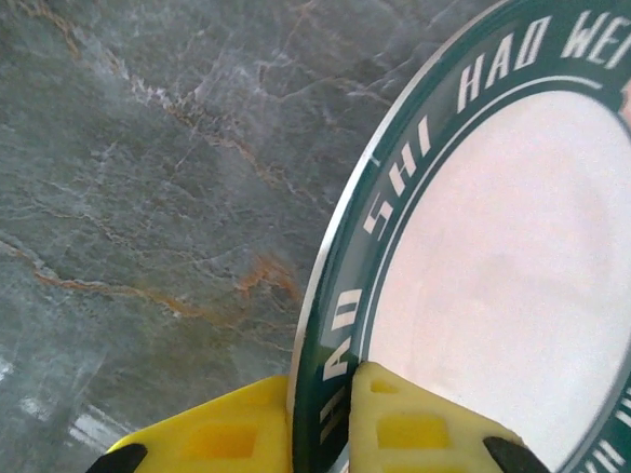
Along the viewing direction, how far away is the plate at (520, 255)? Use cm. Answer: 13
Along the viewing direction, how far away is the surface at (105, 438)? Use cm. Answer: 11
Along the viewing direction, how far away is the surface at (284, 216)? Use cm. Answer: 11
